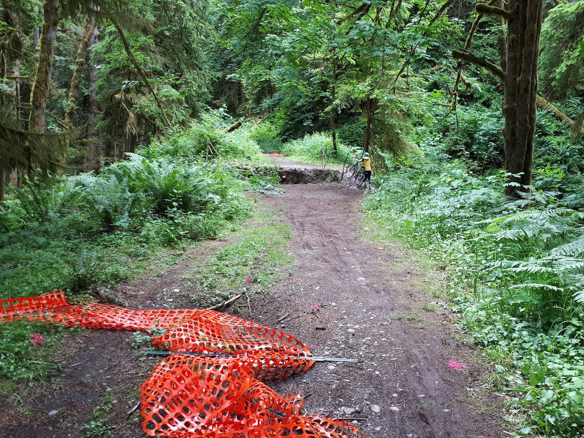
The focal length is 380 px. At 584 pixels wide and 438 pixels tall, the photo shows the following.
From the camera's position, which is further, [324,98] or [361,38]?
[324,98]

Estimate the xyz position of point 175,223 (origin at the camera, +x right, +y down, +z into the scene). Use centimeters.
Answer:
(-232, 9, 752)

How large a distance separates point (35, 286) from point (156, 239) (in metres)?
2.40

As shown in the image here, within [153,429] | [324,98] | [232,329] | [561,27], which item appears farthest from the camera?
[324,98]

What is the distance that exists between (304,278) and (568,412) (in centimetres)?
351

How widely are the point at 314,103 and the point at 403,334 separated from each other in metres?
23.5

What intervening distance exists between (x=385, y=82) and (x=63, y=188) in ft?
35.4

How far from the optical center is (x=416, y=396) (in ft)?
9.92

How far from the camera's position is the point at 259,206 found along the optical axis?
431 inches

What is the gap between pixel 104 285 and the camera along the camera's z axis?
478cm

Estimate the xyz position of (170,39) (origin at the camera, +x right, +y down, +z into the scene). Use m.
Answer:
(-5.47, -8.08, 16.94)

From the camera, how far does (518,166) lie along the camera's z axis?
773 centimetres

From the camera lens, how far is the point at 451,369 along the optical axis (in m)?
3.36

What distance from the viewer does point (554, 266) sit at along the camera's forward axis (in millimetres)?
4010

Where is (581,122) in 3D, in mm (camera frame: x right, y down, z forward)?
(6943, -2321, 9002)

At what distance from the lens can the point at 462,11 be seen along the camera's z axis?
21.8m

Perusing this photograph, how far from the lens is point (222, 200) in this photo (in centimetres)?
956

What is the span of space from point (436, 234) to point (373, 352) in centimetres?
398

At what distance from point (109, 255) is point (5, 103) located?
262 centimetres

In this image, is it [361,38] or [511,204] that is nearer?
[511,204]

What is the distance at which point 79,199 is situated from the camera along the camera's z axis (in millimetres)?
7093

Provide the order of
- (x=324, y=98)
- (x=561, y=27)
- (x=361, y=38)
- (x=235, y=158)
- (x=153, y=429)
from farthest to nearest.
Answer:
(x=324, y=98) → (x=235, y=158) → (x=561, y=27) → (x=361, y=38) → (x=153, y=429)

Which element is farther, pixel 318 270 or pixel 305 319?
pixel 318 270
